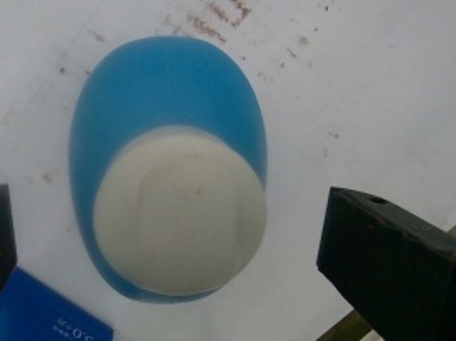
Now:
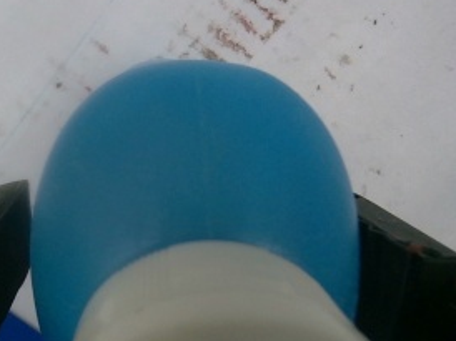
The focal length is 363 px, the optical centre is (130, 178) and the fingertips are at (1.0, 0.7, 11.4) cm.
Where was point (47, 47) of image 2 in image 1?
[51, 37]
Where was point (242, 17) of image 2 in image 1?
[215, 7]
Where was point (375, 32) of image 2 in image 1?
[327, 17]
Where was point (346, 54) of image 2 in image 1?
[304, 35]
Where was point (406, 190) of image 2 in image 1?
[361, 151]
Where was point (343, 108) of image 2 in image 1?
[304, 82]
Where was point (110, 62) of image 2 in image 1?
[106, 49]
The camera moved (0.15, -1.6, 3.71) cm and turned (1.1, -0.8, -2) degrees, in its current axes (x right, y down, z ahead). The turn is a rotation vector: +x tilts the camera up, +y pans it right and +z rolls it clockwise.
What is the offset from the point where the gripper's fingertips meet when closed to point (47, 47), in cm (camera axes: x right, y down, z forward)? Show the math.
Match in image 1: (51, 37)
Lens distortion: small
Corrected for the turn = (51, 37) rotated by (-1.1, 0.8, 2) degrees = (62, 43)
Disparity in x = 62 − 47 = 15 px
Pixels from centre = 62 − 130 = -68 px
Depth = (focal length × move right − pixels from centre × move ahead) ÷ disparity = (363 × 0.15 − (-68) × 3.71) ÷ 15 = (54.45 − (-252.28)) ÷ 15 = 306.73 ÷ 15 = 20.4 cm
Right of the camera = (x − centre x) × depth ÷ focal length = (47 − 130) × 20.4 ÷ 363 = -4.7 cm
Down from the camera = (y − centre y) × depth ÷ focal length = (47 − 178) × 20.4 ÷ 363 = -7.4 cm
Offset = (right, down, depth) − fingertips = (-4.7, -7.4, 20.4) − (1.0, 0.7, 11.4) = (-5.7, -8.1, 9.0) cm
Between the fingers? no
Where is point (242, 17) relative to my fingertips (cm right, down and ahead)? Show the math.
Match in image 1: (215, 7)
Lens distortion: small, but the point shifts too little to triangulate reliably
Estimated depth ≈ 19.3 cm
Right of the camera = (x − centre x) × depth ÷ focal length = (242 − 130) × 19.3 ÷ 363 = 6.0 cm
Down from the camera = (y − centre y) × depth ÷ focal length = (17 − 178) × 19.3 ÷ 363 = -8.6 cm
Offset = (right, down, depth) − fingertips = (6.0, -8.6, 19.3) − (1.0, 0.7, 11.4) = (5.0, -9.3, 7.9) cm
Between the fingers? no
